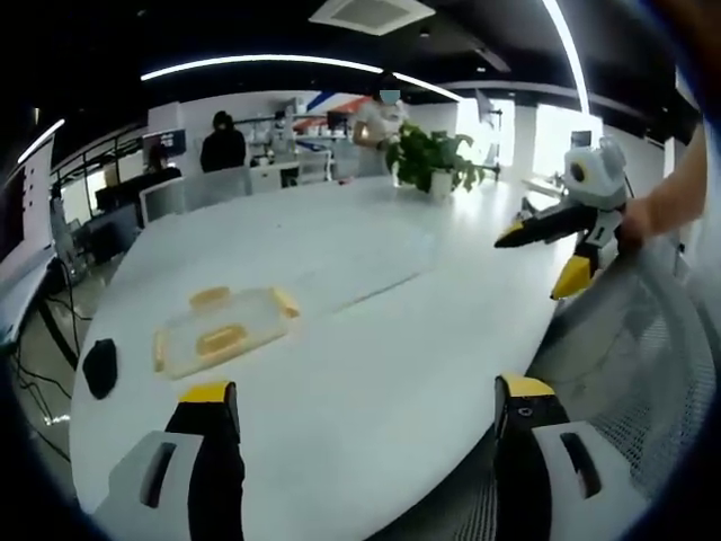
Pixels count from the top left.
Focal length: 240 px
Depth comparison between the white table located at [372, 337] and the potted plant located at [434, 162]: which is farther?
=> the potted plant
Find the distance between the surface at [408, 263] and the camera. In millimetres, please.
=> 417 mm
How long would a straight line from the white table located at [372, 337] to the potted plant located at [434, 162] be? In millimetres, please.
=> 698 mm
Depth-wise, the surface at [331, 95] or the surface at [296, 440]: which comes first?
=> the surface at [296, 440]
distance camera the surface at [184, 313]
In millimetres, please.
=> 274 mm
Report the depth value at the surface at [518, 132]. In millimetres, please.
=> 3917 mm
